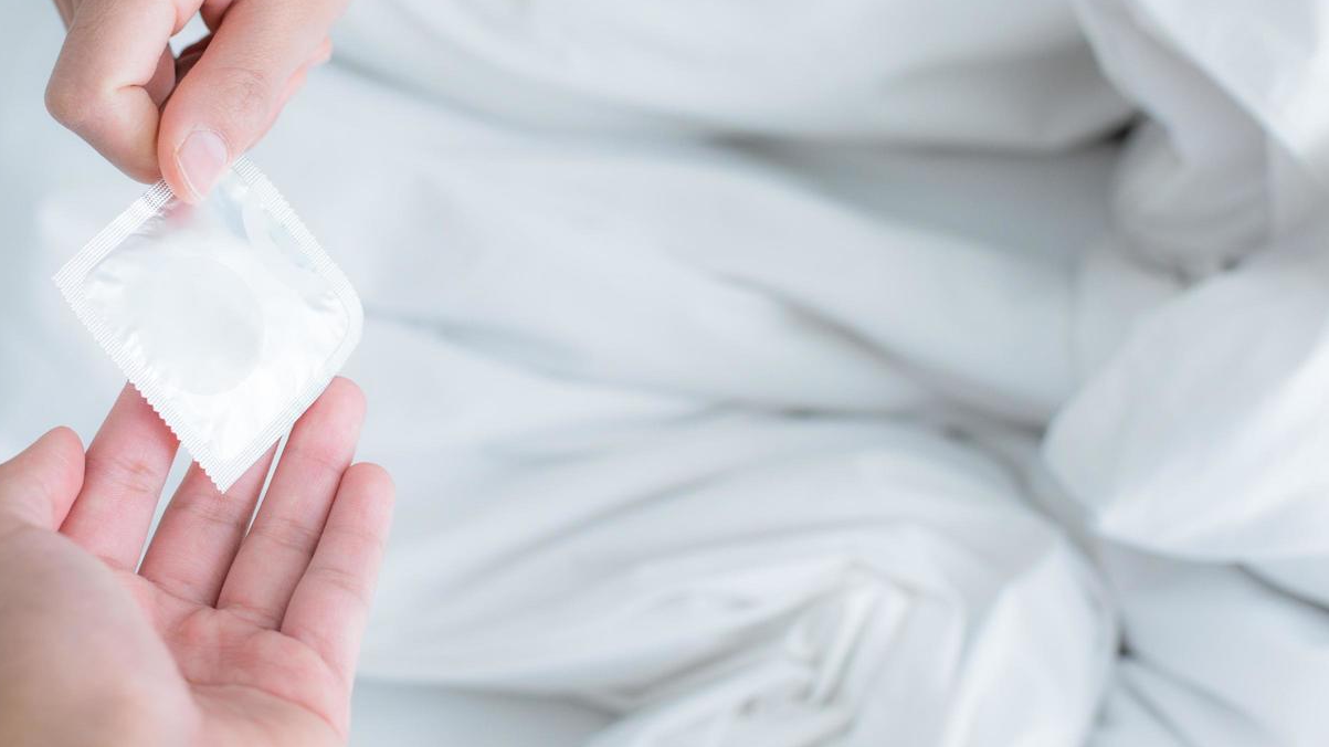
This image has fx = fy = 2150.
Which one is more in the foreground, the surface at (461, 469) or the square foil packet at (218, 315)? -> the square foil packet at (218, 315)
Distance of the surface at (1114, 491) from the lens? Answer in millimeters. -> approx. 502 mm
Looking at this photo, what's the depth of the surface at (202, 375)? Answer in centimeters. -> approx. 44.6 cm
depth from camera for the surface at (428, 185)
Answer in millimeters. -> approx. 553 mm
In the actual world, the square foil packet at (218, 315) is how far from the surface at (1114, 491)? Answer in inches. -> approx. 8.4 in
